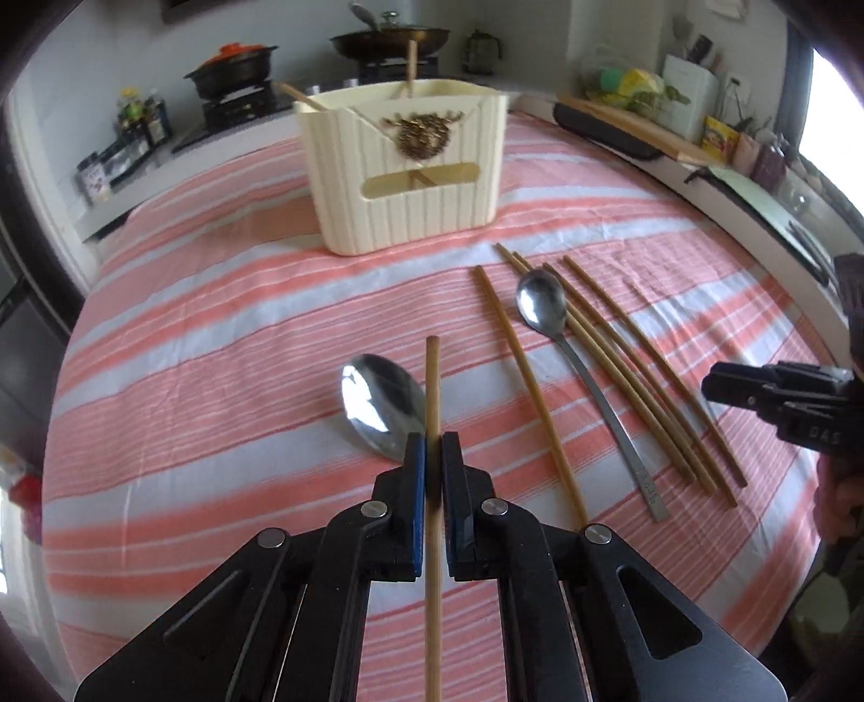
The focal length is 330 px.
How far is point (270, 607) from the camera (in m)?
0.04
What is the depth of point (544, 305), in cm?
20.9
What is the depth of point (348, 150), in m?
0.19
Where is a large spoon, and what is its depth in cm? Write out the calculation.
Location: (385, 403)
Endpoints: (358, 433), (406, 371)
Apparent size = sqrt((406 - 358)^2 + (433 - 371)^2) = 78 px
Actual size ≈ 4.0 cm
Depth = focal length * actual size / apparent size = 330 * 4.0 / 78 = 16.9 cm
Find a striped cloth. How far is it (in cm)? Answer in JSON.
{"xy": [199, 427], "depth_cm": 17.0}
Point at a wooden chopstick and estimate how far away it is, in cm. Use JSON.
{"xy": [562, 464], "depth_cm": 15.7}
